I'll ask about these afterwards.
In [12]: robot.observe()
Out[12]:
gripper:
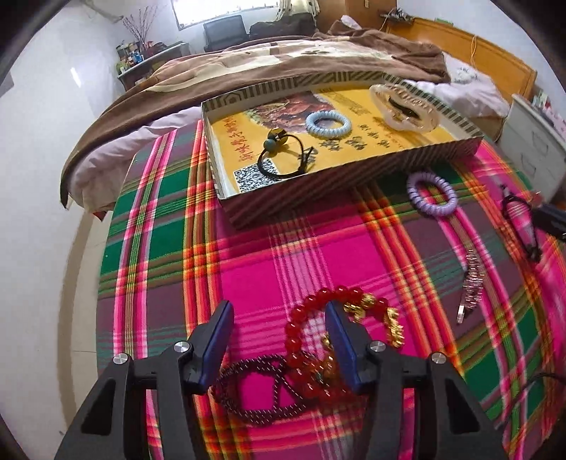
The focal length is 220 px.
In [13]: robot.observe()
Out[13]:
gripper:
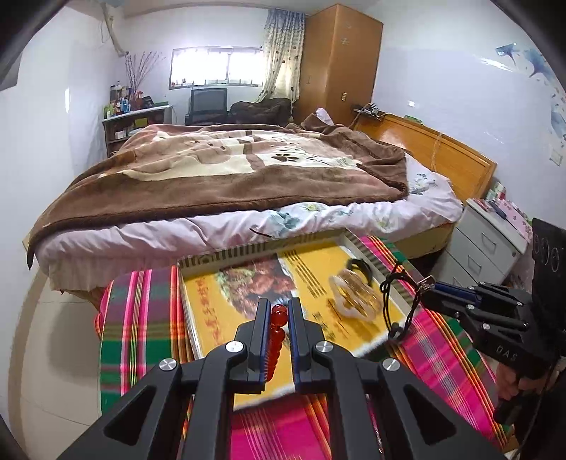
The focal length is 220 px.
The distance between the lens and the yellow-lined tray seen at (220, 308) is 289 millimetres.
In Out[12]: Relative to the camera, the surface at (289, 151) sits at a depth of 201 millimetres.
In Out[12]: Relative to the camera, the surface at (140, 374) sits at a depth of 59 millimetres.
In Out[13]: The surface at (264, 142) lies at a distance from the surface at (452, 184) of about 1259 millimetres.
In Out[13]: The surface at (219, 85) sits 1975 millimetres from the camera.
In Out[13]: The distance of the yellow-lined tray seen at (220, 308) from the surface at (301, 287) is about 128 millimetres.
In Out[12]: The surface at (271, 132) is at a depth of 198 millimetres.
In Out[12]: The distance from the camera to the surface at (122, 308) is 142 millimetres.
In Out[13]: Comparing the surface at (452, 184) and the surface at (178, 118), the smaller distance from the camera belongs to the surface at (452, 184).
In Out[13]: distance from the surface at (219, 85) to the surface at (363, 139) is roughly 1837 millimetres
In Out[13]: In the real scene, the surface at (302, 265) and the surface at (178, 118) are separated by 2554 millimetres, point to point.
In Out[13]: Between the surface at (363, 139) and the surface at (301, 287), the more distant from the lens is the surface at (363, 139).
